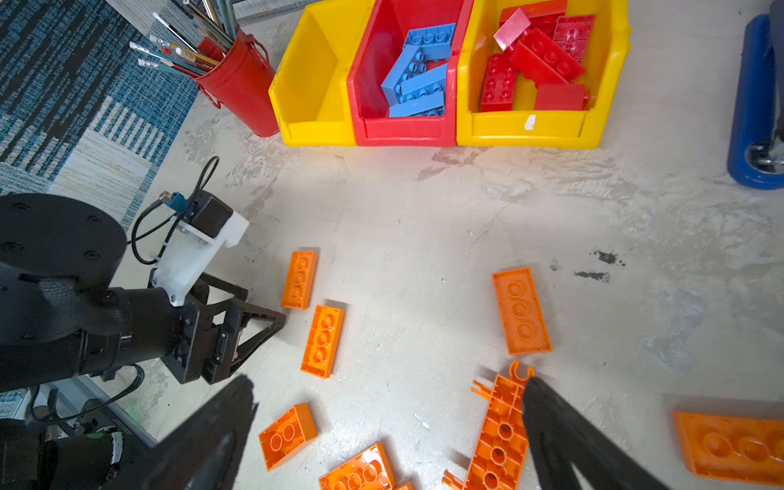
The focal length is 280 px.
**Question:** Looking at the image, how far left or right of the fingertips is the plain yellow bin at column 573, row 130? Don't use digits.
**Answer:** Right: sixteen centimetres

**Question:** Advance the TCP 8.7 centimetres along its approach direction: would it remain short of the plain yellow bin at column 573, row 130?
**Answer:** Yes

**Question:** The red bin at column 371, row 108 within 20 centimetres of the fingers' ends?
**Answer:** No

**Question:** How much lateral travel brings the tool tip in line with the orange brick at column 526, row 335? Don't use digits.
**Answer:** Right: twelve centimetres

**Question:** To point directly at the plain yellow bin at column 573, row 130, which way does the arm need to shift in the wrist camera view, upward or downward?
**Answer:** Up

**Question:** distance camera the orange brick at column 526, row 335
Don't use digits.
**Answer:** Twenty-two centimetres

